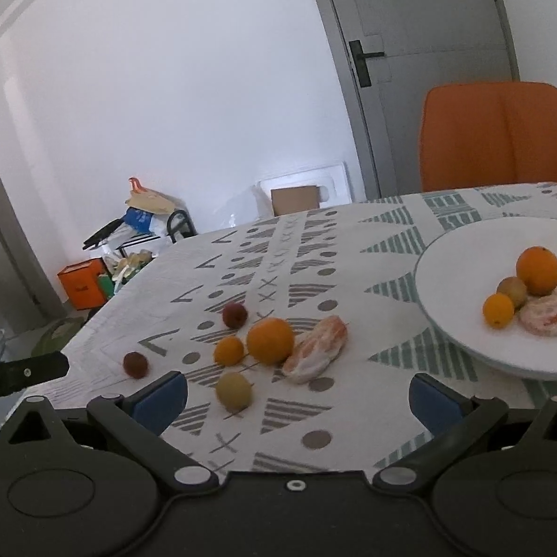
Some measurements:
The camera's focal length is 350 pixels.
viewer distance to the yellowish fruit: 24.0 centimeters
estimated width of the yellowish fruit: 2.9 centimeters
lens-to-plate distance: 27.9 centimeters
